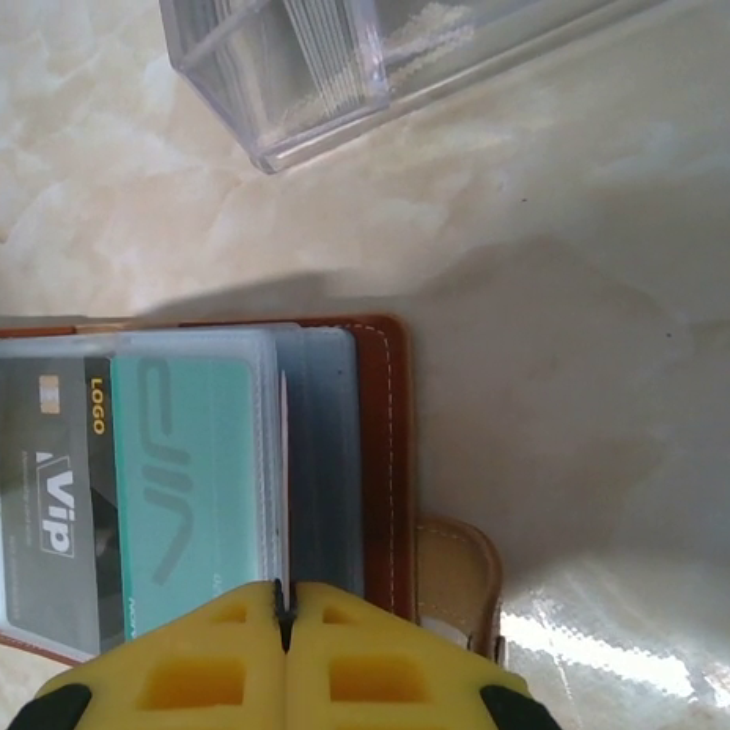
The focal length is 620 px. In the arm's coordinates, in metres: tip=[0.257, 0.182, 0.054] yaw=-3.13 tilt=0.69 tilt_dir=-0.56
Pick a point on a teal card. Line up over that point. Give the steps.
Teal card: pixel (194, 471)
Spot straight below the gripper: (398, 543)
Gap right in the picture ≈ -0.042 m
Gap up in the picture ≈ 0.012 m
Picture right, in the arm's axes = (cos(yaw), sin(yaw)) = (cos(-3.13), sin(-3.13)) = (-1.000, -0.012)
Picture up, in the arm's axes = (-sin(yaw), cos(yaw)) = (0.012, -1.000)
Move = gap right × picture right + gap up × picture up = -0.042 × (-1.000, -0.012) + 0.012 × (0.012, -1.000) = (0.042, -0.011) m
Goal = tip + move = (0.257, 0.182) + (0.042, -0.011) = (0.299, 0.171) m
Distance to move = √(0.042² + (-0.011)²) = 0.043 m
Lined up before moving (within 0.02 m)? 0.043 ≥ 0.02, so no
